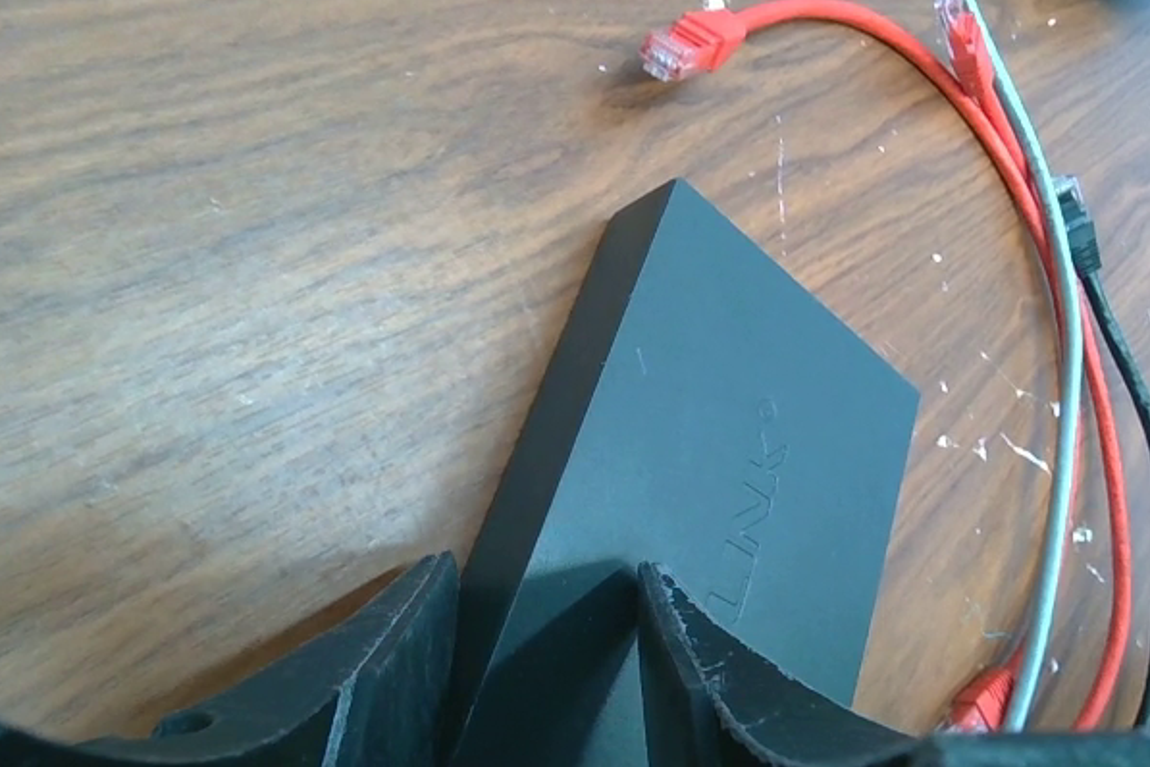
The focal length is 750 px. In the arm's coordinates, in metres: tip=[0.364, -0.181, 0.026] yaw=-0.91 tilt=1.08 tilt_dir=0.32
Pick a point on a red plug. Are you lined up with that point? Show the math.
Red plug: at (684, 51)
Going straight down, the gripper lands at: (546, 577)
Offset right in the picture ~ 0.029 m
Offset up in the picture ~ 0.121 m
Picture right, in the arm's axes = (cos(yaw), sin(yaw)) = (cos(-0.91), sin(-0.91)) = (0.614, -0.790)
Picture up, in the arm's axes = (-sin(yaw), cos(yaw)) = (0.790, 0.614)
Move = offset right * picture right + offset up * picture up = 0.029 * (0.614, -0.790) + 0.121 * (0.790, 0.614) = (0.113, 0.051) m
Target = tip + move = (0.364, -0.181) + (0.113, 0.051) = (0.477, -0.130) m
Length of the move = sqrt(0.113**2 + 0.051**2) = 0.124 m
Lined up (within 0.02 m)? 0.124 >= 0.02, so no
